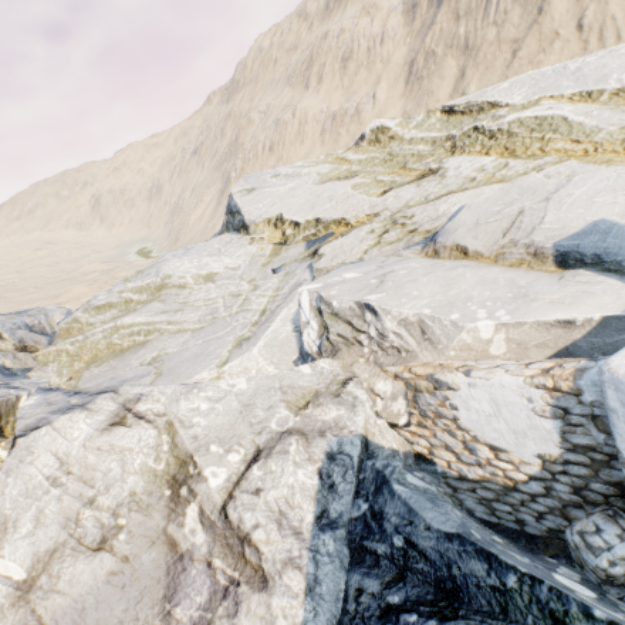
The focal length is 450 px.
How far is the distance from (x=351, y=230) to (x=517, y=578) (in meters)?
9.80

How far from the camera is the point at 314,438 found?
20.1ft

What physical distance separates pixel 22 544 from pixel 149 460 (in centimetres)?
174

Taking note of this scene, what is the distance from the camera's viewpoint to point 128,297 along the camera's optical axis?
15151 mm

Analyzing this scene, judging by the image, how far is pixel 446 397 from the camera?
633 cm

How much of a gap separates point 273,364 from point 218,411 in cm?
293

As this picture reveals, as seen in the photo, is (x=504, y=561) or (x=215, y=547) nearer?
(x=504, y=561)

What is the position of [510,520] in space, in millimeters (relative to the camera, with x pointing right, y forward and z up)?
(3101, 6787, -3249)

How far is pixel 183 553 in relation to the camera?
5664mm

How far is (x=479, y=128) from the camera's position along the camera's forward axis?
13.6 m

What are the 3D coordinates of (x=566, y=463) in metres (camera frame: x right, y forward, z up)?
(3.17, 5.44, -1.89)

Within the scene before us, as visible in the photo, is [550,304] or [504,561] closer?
[504,561]

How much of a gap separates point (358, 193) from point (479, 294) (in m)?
7.48

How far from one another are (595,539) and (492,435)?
1655mm

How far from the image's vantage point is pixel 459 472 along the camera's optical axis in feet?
23.1

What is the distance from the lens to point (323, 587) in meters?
4.97

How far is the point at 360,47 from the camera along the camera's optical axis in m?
75.3

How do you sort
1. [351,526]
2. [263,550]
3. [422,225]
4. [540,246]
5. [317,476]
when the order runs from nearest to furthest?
[263,550], [351,526], [317,476], [540,246], [422,225]

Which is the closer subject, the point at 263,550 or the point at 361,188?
the point at 263,550

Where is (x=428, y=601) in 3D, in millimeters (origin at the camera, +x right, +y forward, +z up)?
(1185, 4424, -2946)

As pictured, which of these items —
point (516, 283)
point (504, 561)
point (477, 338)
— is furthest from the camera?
point (516, 283)

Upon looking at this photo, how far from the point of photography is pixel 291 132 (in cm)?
7330

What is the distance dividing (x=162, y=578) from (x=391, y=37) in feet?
261
